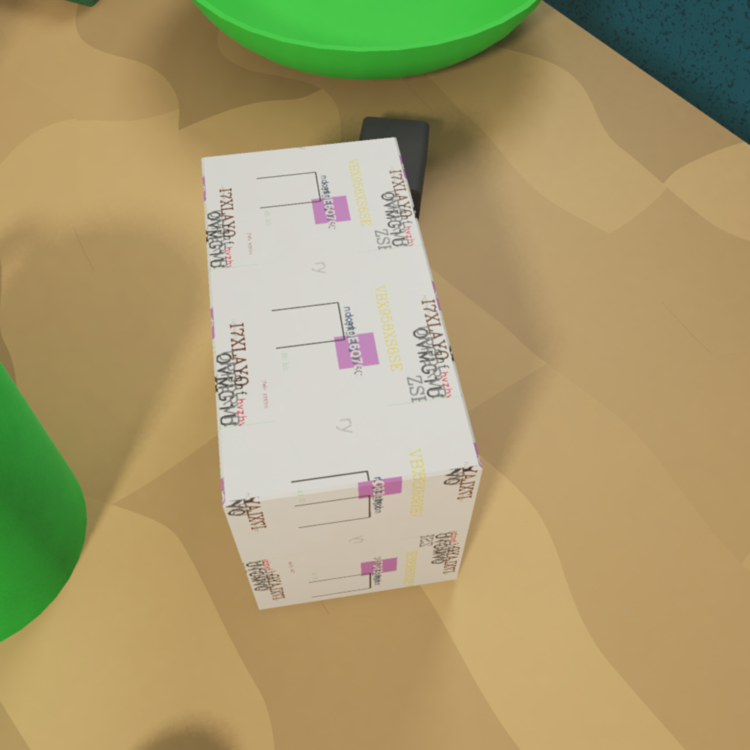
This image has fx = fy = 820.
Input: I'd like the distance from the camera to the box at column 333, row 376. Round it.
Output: 21 centimetres
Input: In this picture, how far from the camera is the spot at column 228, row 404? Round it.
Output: 21 centimetres
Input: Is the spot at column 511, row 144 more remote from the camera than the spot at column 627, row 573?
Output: yes
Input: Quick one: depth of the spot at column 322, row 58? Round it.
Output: 35 centimetres
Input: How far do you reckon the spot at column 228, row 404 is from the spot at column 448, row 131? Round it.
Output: 22 centimetres
